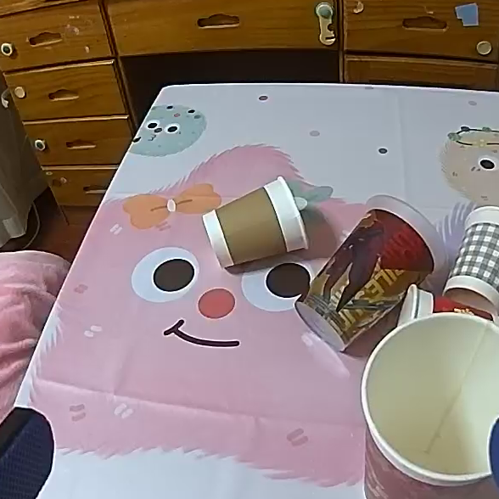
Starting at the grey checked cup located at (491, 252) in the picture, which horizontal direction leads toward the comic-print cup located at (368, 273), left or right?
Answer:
left
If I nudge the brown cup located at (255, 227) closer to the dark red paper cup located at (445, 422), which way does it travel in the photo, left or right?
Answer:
right
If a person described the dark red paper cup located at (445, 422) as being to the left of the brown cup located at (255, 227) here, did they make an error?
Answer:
yes
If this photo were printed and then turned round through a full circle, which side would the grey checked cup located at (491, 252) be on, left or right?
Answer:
right
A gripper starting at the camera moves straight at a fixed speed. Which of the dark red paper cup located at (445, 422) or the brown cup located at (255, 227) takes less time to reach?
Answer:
the dark red paper cup
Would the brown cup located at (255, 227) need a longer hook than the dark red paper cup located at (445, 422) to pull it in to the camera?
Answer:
yes
